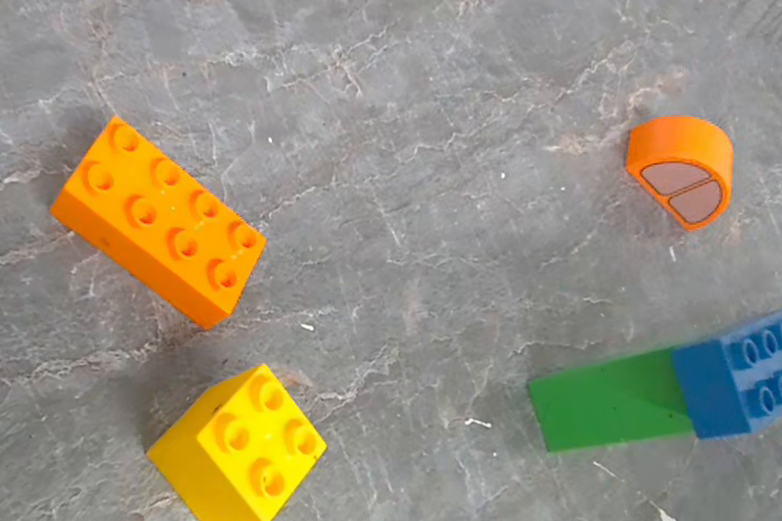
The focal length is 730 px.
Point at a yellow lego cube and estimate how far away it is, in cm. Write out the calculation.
Location: (244, 445)
Edge pixels: (183, 499), (299, 410)
Span in the image = sqrt((299 - 183)^2 + (499 - 410)^2) = 146 px
Actual span: about 4.4 cm
Distance = focal length * actual span / span in the image = 730 * 4.4 / 146 = 22.0 cm
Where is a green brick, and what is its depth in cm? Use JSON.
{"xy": [605, 404], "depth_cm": 30.2}
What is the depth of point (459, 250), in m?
0.33
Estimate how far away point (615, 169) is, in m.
0.42
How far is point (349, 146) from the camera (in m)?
0.31
